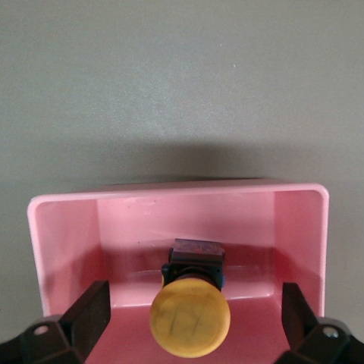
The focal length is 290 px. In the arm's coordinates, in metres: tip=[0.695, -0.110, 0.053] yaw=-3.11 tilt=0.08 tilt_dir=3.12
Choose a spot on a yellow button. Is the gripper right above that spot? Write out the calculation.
Yellow button: at (189, 316)
Going straight down, the gripper lands at: (198, 289)
Offset right in the picture ≈ -0.005 m
Offset up in the picture ≈ 0.000 m
Picture right, in the arm's axes = (cos(yaw), sin(yaw)) = (cos(-3.11), sin(-3.11)) = (-1.000, -0.032)
Picture up, in the arm's axes = (-sin(yaw), cos(yaw)) = (0.032, -1.000)
Move = offset right · picture right + offset up · picture up = -0.005 · (-1.000, -0.032) + 0.000 · (0.032, -1.000) = (0.005, 0.000) m
New position = tip + move = (0.695, -0.110) + (0.005, 0.000) = (0.700, -0.110) m
Length of the move = √(0.005² + 0.000²) = 0.005 m
Lined up (within 0.02 m)? 0.005 < 0.02, so yes
